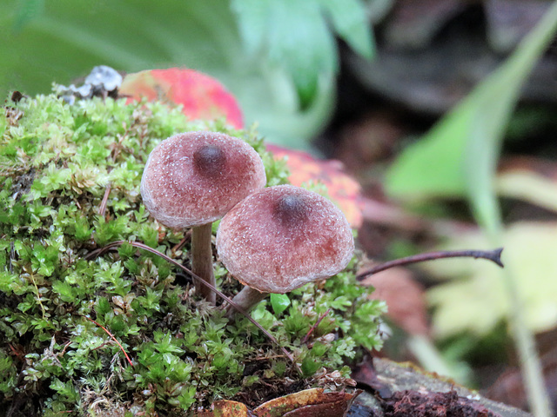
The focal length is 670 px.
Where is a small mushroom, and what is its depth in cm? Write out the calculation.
Pixel: (198, 188)
Opposite edges: (197, 288), (209, 132)
Apparent span = sqrt((209 - 197)^2 + (288 - 132)^2) = 156 px
Physical span: about 2.4 cm
Depth = focal length * physical span / apparent span = 670 * 2.4 / 156 = 10.3 cm
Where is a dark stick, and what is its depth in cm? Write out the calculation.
Pixel: (434, 256)
Opposite edges: (356, 275), (502, 251)
Apparent span = sqrt((502 - 356)^2 + (275 - 251)^2) = 148 px
Physical span: about 2.7 cm
Depth = focal length * physical span / apparent span = 670 * 2.7 / 148 = 12.2 cm
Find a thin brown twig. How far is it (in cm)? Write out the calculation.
Pixel: (200, 281)
Opposite edges: (117, 241), (301, 369)
Apparent span = sqrt((301 - 117)^2 + (369 - 241)^2) = 224 px
Physical span: about 3.9 cm
Depth = focal length * physical span / apparent span = 670 * 3.9 / 224 = 11.7 cm
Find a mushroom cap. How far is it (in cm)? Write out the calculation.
Pixel: (285, 239)
Opposite edges: (217, 244), (351, 235)
Apparent span = sqrt((351 - 217)^2 + (244 - 235)^2) = 134 px
Physical span: about 2.0 cm
Depth = focal length * physical span / apparent span = 670 * 2.0 / 134 = 10.0 cm
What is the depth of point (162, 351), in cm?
10.7
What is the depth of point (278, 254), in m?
0.10
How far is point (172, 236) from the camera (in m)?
0.12
